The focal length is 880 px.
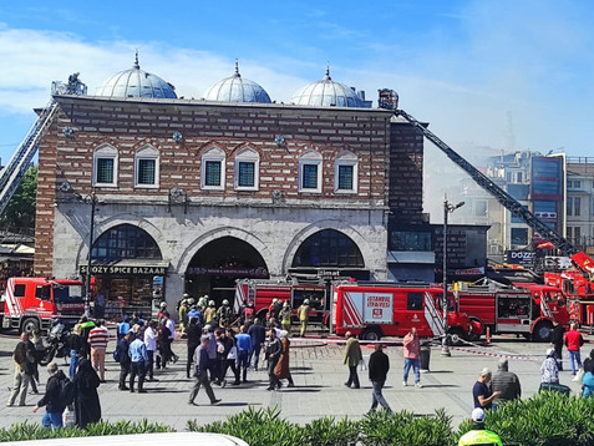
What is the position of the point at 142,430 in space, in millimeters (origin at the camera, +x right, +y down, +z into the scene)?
(-1617, 2187, 9535)

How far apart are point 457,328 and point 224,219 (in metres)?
14.7

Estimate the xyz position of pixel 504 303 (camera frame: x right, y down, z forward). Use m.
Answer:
(8.00, 3.10, 33.25)

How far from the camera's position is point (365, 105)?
51176mm

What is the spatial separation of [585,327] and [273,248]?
15.2 m

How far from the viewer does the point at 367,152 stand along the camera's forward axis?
43.1m

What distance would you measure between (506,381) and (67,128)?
3257 cm

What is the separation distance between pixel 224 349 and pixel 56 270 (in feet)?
77.3

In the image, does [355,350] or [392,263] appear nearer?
[355,350]

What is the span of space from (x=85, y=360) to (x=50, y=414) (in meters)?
0.94

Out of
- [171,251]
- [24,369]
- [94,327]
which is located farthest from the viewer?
[171,251]

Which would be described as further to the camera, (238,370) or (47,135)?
(47,135)

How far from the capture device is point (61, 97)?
140ft

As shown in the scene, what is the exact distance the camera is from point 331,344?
3255 centimetres

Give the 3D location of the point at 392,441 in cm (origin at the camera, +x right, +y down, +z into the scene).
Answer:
(106, 240, 966)

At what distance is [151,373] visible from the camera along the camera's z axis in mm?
22595

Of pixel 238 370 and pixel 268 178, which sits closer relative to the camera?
pixel 238 370

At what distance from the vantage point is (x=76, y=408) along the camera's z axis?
14.1 meters

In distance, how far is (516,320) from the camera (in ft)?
109

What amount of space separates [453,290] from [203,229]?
14807mm

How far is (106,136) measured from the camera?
142 ft

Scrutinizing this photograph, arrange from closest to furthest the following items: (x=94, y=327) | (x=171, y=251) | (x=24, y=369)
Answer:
(x=24, y=369)
(x=94, y=327)
(x=171, y=251)

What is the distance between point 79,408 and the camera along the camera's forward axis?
46.1 ft
